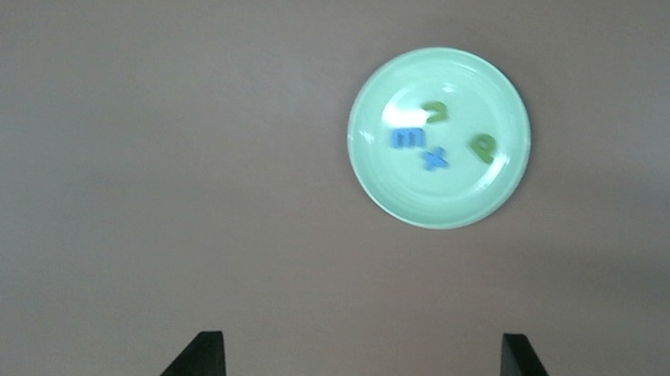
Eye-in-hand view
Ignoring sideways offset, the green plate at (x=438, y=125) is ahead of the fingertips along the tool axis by 38.9 centimetres.
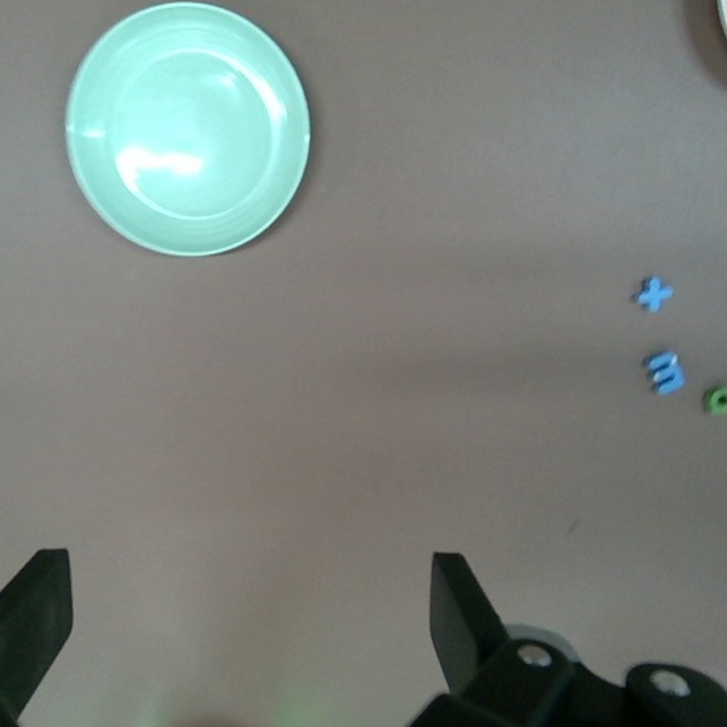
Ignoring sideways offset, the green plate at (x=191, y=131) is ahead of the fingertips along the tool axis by 38.0 centimetres.
